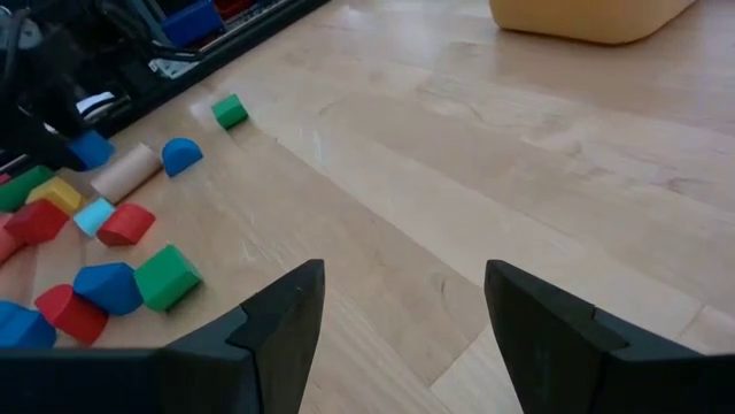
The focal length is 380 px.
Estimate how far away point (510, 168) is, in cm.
21.6
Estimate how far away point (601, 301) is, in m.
0.148
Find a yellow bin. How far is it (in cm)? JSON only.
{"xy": [613, 22], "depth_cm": 24.6}
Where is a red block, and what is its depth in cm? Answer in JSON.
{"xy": [67, 311], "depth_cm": 22.3}
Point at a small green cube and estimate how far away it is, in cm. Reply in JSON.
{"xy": [167, 276], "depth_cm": 22.4}
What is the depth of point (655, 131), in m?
0.198
